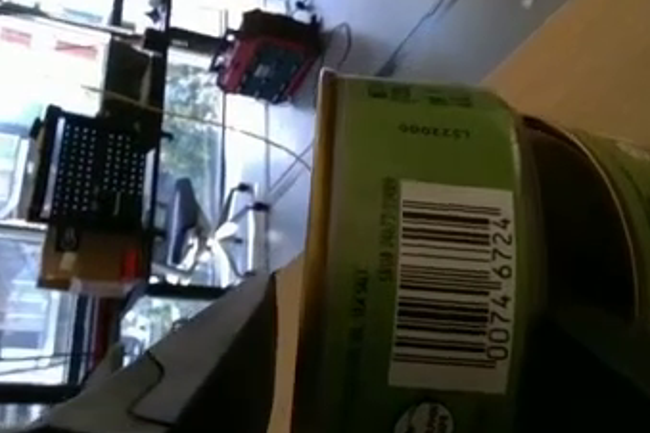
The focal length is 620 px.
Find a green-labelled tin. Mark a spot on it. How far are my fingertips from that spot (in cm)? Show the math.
Where the fingertips would meet: pixel (393, 299), depth ≈ 10.9 cm
Green-labelled tin: pixel (426, 290), depth ≈ 8.5 cm
Forward = object depth − fingertip depth = 8.5 − 10.9 = -2.4 cm
Right of the fingertips ≈ 0.2 cm
Down from the fingertips ≈ -0.5 cm
Distance = √(forward² + right² + down²) = √((-2.4)² + 0.2² + (-0.5)²) = 2.5 cm
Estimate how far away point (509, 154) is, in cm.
9.3
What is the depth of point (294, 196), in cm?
312.7
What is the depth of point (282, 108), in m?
3.34
